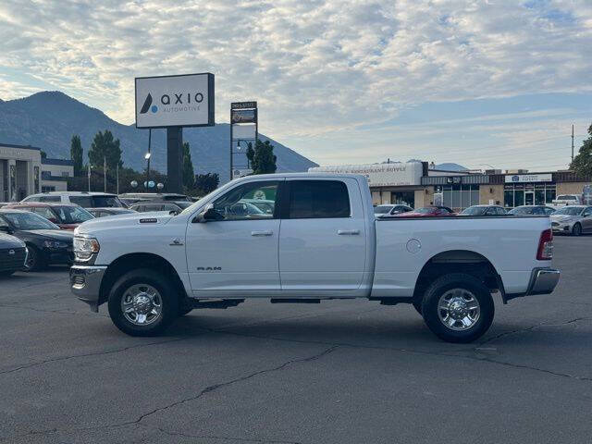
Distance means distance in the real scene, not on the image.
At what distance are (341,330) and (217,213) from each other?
2314 millimetres

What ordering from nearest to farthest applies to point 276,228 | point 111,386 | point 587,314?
point 111,386, point 276,228, point 587,314

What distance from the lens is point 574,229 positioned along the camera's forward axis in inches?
1304

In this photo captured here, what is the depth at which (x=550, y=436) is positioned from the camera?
4.98m

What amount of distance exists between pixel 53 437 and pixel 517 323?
6694 mm

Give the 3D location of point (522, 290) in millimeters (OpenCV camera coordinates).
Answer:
(2705, 824, 8266)

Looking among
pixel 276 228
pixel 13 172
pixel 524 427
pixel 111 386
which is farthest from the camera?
pixel 13 172

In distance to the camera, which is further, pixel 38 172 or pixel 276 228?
pixel 38 172

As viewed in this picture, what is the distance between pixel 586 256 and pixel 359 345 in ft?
48.1

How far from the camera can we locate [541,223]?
8.22 m

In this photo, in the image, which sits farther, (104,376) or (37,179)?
(37,179)

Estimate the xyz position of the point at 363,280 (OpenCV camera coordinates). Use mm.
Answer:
(817, 706, 8305)

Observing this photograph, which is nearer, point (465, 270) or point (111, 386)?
point (111, 386)

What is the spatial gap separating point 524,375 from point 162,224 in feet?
14.8

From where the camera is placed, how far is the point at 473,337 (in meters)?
8.21

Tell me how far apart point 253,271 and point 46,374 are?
8.77 ft

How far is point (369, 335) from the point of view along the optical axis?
345 inches

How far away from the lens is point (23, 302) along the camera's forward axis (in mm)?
11508

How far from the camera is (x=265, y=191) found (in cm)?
857

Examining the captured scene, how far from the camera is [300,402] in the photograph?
5773 millimetres

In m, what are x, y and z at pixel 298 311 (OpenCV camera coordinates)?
(0.04, 1.38, 10.70)

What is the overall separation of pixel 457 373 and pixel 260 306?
4.89 meters

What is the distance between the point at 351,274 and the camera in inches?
326
